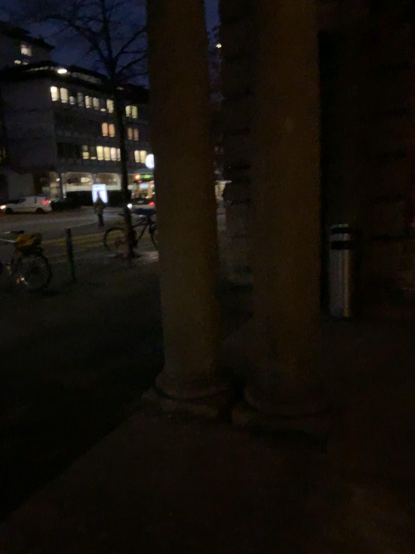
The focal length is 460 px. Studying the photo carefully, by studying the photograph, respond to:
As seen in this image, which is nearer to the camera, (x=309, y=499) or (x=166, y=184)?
(x=309, y=499)

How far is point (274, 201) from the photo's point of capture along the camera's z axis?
8.75 ft

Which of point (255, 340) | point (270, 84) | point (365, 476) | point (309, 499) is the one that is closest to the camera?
point (309, 499)

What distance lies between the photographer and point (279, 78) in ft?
8.42

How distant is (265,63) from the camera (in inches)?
102

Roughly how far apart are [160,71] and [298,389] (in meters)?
2.11

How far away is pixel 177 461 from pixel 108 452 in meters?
0.43

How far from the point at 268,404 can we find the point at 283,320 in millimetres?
578

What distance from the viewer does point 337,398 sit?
10.4ft

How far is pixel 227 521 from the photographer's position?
2.05 metres

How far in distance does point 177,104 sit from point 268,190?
781 millimetres

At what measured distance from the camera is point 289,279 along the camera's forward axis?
106 inches

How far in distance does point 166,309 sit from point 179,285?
0.68ft

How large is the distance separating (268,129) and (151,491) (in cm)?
203

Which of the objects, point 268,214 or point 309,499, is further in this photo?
point 268,214

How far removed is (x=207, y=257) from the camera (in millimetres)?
2947

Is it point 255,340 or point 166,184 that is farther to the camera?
point 255,340

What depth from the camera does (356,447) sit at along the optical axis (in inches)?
101

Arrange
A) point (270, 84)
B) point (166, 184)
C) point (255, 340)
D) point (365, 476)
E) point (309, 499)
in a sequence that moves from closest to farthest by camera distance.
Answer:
point (309, 499), point (365, 476), point (270, 84), point (166, 184), point (255, 340)

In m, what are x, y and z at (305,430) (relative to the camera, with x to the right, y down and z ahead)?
(0.58, 0.94, 2.72)

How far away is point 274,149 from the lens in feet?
8.61

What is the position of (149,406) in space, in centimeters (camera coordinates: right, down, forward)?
(-39, 93, 315)

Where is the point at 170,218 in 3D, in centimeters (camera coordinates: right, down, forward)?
(-23, -34, 298)
